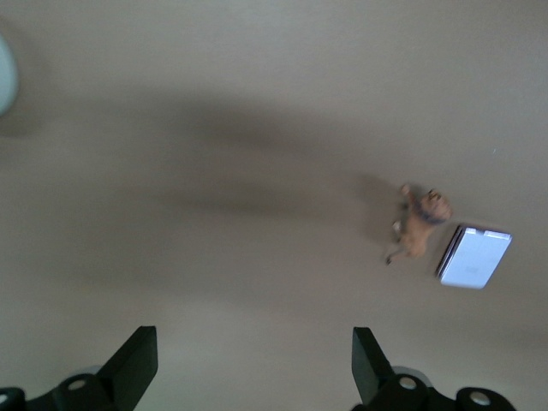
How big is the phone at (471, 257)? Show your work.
Physical size ~ 9.3 cm
Opposite edges: (455, 286), (487, 229)
Apparent size = sqrt((487 - 455)**2 + (286 - 229)**2) = 65 px
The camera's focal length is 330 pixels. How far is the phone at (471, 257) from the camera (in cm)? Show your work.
Depth = focal length * physical size / apparent size = 330 * 9.3 / 65 = 47.2 cm
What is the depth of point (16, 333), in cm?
46.4
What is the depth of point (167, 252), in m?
0.42
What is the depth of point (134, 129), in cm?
35.7
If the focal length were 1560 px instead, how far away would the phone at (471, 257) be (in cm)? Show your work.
Depth = focal length * physical size / apparent size = 1560 * 9.3 / 65 = 223.2 cm
